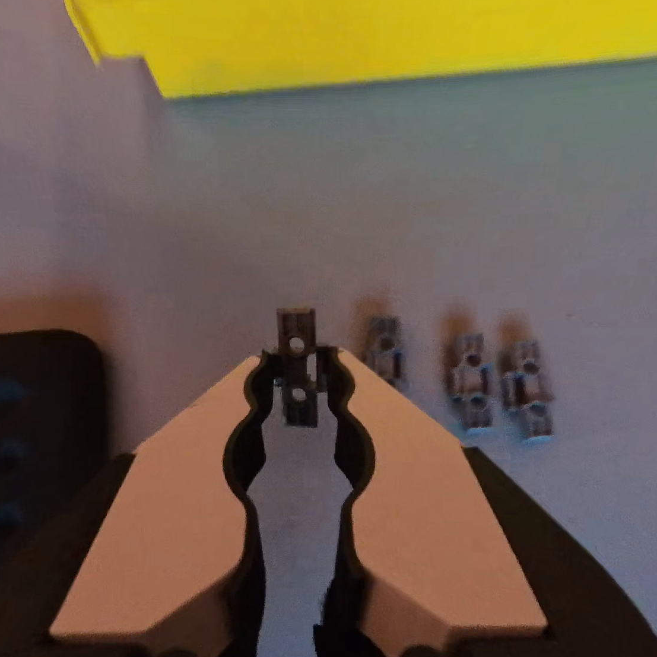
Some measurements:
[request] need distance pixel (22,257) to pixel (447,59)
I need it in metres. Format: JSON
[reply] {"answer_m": 0.198}
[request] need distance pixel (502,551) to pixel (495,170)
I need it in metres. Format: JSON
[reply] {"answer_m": 0.184}
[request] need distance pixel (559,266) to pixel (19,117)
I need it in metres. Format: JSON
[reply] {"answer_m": 0.242}
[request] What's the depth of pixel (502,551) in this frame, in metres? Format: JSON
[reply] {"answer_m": 0.071}
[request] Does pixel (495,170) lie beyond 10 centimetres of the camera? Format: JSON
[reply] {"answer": true}
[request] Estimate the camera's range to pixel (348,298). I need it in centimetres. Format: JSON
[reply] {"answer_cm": 19.8}
